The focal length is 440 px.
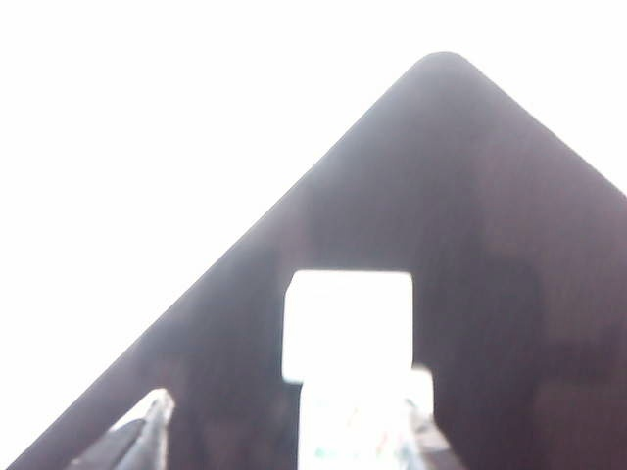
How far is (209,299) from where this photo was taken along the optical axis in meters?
0.18

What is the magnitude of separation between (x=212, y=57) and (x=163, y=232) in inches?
3.30

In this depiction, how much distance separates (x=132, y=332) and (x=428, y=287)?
0.12 metres

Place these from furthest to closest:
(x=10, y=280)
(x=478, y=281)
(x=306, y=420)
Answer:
(x=10, y=280) > (x=478, y=281) > (x=306, y=420)

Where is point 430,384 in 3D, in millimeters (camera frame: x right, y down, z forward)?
(41, 57, 170)

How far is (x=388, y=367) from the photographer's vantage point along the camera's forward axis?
0.15m

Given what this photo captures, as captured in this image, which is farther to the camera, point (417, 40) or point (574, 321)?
point (417, 40)

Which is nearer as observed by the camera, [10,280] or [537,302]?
[537,302]

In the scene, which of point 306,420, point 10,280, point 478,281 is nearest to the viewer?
point 306,420

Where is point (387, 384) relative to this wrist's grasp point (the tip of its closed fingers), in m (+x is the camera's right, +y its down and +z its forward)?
(0.031, 0.012, 0.056)

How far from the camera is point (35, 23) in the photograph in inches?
8.58

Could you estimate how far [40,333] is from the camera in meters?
0.19

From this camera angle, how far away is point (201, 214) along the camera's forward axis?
0.636 feet

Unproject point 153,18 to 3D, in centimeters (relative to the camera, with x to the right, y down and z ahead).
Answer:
(-8.0, -10.4, 21.2)

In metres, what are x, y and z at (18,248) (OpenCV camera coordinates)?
(-0.136, 0.005, 0.200)

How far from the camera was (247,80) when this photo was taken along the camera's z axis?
20.2cm

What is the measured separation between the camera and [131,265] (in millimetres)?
193

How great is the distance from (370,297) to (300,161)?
2.79 inches

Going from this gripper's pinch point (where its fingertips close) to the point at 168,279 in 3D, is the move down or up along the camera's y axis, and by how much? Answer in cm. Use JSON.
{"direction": "up", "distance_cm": 1.9}

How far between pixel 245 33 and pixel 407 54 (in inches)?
2.94

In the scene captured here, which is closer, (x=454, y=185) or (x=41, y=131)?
(x=454, y=185)

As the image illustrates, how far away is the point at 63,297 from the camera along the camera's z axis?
19.3 centimetres

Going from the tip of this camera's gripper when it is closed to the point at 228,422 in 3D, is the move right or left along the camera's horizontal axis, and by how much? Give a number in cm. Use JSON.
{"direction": "left", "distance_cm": 2.7}

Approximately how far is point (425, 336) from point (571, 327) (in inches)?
2.14

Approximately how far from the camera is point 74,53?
21.3cm

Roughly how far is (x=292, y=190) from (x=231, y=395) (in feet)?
0.28

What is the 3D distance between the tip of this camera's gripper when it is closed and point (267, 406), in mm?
86
